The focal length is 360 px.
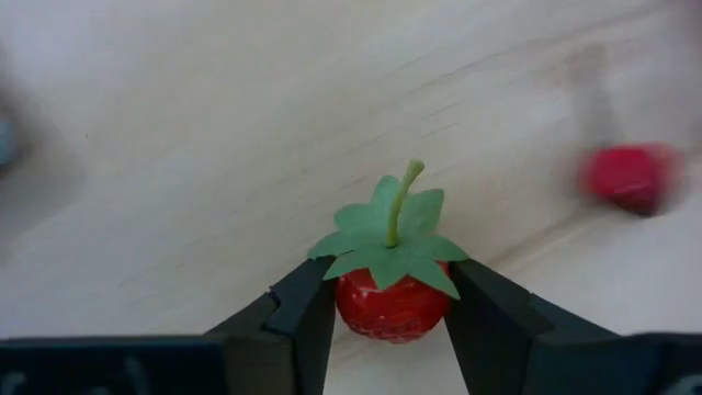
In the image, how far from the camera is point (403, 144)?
0.106 metres

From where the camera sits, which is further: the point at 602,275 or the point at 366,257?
the point at 602,275

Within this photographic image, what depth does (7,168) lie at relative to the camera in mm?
100

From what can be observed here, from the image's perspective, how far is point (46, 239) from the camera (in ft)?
0.343

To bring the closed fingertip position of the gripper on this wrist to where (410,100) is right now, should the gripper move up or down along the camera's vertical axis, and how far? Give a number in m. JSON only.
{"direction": "up", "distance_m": 0.049}

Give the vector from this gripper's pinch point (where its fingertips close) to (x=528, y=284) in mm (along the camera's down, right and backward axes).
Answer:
(8, 47, -6)

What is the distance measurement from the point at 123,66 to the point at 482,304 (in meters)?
0.112

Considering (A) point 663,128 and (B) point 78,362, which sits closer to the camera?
(B) point 78,362

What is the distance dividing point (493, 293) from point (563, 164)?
2.32 inches

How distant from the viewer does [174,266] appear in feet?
0.354

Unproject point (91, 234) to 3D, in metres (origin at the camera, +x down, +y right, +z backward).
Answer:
(0.010, -0.078, -0.105)

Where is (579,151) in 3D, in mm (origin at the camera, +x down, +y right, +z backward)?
(-15, 70, -109)

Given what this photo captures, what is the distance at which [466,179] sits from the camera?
4.28 inches

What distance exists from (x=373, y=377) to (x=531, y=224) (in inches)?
2.82

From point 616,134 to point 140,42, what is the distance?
0.143m

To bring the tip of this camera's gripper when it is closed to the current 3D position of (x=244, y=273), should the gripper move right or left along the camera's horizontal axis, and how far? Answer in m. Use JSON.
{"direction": "left", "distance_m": 0.044}

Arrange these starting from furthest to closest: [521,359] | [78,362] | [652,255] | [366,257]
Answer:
[652,255] > [366,257] > [521,359] > [78,362]

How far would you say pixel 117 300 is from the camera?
0.109 metres

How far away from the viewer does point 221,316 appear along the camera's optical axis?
0.111 metres

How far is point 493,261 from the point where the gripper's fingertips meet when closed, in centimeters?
3.5

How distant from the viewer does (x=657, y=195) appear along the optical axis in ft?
0.314

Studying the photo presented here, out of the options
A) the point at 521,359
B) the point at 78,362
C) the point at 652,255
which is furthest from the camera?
the point at 652,255

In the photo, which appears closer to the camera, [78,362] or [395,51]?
[78,362]

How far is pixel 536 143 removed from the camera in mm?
108

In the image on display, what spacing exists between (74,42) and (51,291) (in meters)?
0.074

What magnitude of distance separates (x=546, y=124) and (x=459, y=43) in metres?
0.036

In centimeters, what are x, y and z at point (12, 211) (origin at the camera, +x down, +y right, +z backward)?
(0.3, -10.0, -10.3)
